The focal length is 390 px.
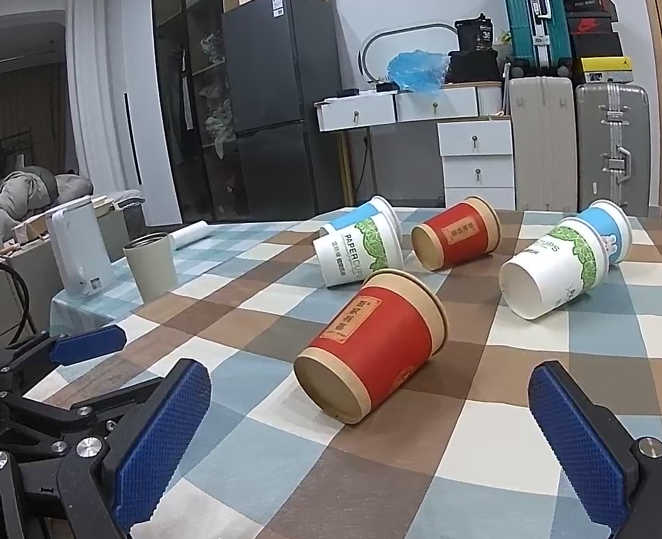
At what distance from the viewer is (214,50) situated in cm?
252.8

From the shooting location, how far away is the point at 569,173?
60.42 inches

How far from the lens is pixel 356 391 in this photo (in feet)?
0.717

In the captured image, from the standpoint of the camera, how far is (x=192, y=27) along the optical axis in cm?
247.0

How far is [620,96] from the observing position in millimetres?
1205

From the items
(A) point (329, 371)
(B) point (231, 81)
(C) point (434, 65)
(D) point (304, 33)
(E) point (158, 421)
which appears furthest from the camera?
(B) point (231, 81)

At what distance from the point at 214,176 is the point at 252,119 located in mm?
791

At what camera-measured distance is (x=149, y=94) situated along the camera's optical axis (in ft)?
9.389

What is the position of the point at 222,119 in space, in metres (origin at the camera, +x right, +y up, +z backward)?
(-0.877, 1.172, -2.812)

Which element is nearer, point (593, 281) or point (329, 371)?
point (329, 371)

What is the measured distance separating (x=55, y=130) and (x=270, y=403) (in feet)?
16.021

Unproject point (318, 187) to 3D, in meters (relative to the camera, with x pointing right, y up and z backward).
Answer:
(-0.088, 0.541, -2.537)

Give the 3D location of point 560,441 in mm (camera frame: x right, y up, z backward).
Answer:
(60, -47, -83)

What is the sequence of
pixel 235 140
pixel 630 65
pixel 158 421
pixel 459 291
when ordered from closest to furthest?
1. pixel 158 421
2. pixel 459 291
3. pixel 630 65
4. pixel 235 140

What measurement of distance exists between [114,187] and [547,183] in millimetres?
3592

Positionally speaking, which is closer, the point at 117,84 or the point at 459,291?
the point at 459,291

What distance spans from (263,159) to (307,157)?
14.92 inches

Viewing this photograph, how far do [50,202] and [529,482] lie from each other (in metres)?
2.155

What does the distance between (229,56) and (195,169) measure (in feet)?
3.665

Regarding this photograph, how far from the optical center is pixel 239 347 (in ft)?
1.171

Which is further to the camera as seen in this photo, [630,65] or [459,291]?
[630,65]

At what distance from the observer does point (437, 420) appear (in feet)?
0.749

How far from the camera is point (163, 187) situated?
331.4 cm
